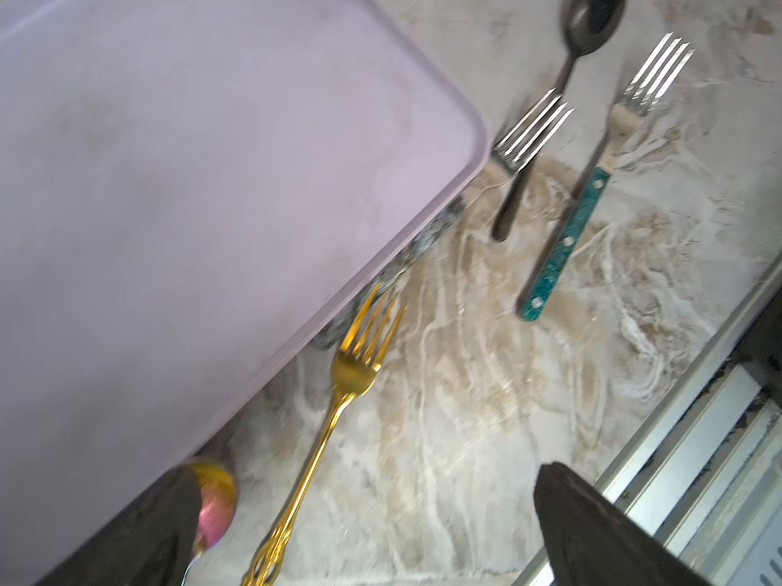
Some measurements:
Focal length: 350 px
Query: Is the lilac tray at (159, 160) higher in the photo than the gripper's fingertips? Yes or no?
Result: yes
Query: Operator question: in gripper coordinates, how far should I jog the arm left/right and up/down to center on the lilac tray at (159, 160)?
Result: left: 12.9 centimetres, up: 5.1 centimetres
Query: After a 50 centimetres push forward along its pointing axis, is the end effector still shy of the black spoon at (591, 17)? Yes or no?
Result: no
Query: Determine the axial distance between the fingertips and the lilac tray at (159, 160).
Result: 16.2 centimetres
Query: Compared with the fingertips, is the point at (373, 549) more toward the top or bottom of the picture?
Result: bottom
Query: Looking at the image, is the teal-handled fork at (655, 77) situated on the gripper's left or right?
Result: right
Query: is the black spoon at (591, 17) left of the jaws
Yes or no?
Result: no
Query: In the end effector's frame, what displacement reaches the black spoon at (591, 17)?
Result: right: 16.0 centimetres, up: 13.1 centimetres, forward: 24.5 centimetres
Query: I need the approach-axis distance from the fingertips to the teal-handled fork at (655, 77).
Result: 24.9 centimetres
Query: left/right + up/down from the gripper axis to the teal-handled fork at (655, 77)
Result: right: 22.2 centimetres, up: 9.6 centimetres
